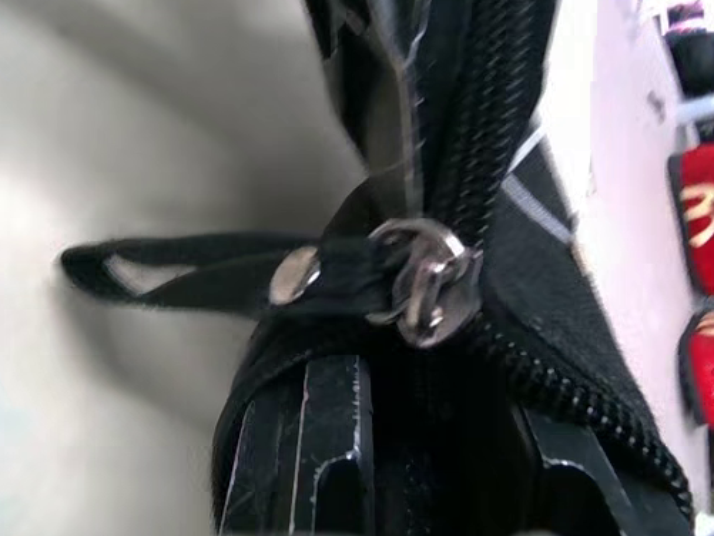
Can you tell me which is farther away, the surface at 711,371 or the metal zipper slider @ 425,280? The surface at 711,371.
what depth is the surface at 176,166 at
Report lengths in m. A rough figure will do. 0.14m.
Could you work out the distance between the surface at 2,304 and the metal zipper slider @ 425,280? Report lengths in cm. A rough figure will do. 9cm.
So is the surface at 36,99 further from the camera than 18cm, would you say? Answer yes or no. No.
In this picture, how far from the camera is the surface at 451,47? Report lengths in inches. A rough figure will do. 3in.
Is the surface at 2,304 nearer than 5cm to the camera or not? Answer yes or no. No.
